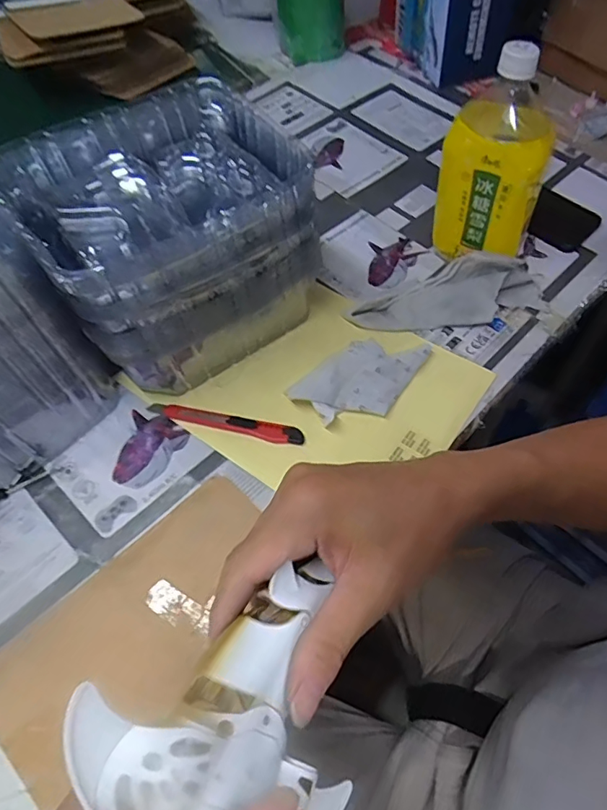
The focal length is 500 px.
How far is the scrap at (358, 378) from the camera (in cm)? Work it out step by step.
Edges: (324, 424), (429, 345)
Actual span across the line of sight ≈ 12.1 cm
Span in pixels = sqrt((429 - 324)^2 + (424 - 345)^2) = 131 px
Distance from the camera = focal length * actual span / span in pixels = 500 * 12.1 / 131 = 46.2 cm
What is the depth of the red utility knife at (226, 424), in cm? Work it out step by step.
Edges: (149, 408), (304, 439)
Actual span across the line of sight ≈ 13.8 cm
Span in pixels = sqrt((304 - 149)^2 + (439 - 408)^2) = 158 px
Distance from the camera = focal length * actual span / span in pixels = 500 * 13.8 / 158 = 43.7 cm
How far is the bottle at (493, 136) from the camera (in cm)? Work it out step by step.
Edges: (521, 39), (454, 258)
Actual span across the line of sight ≈ 22.5 cm
Span in pixels = sqrt((521 - 454)^2 + (258 - 39)^2) = 229 px
Distance from the camera = focal length * actual span / span in pixels = 500 * 22.5 / 229 = 49.1 cm
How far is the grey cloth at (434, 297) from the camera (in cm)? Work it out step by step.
Edges: (351, 323), (532, 274)
Actual span across the line of sight ≈ 19.3 cm
Span in pixels = sqrt((532 - 351)^2 + (323 - 274)^2) = 188 px
Distance from the camera = focal length * actual span / span in pixels = 500 * 19.3 / 188 = 51.3 cm
